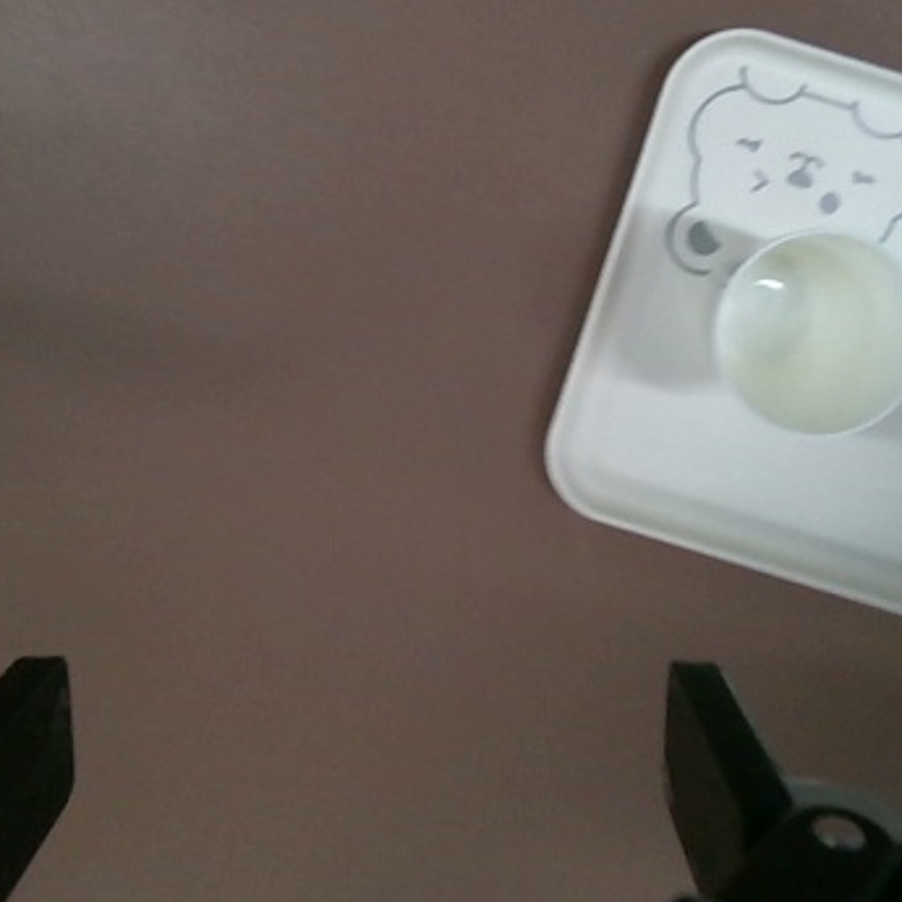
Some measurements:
Relative to the camera, the white cup at [822, 322] sits at a depth of 44 cm.
The left-right offset of the white cup at [822, 322] with respect to the end effector is 18 cm right.
In the gripper's camera frame, the direction toward the white cup at [822, 322] is up.
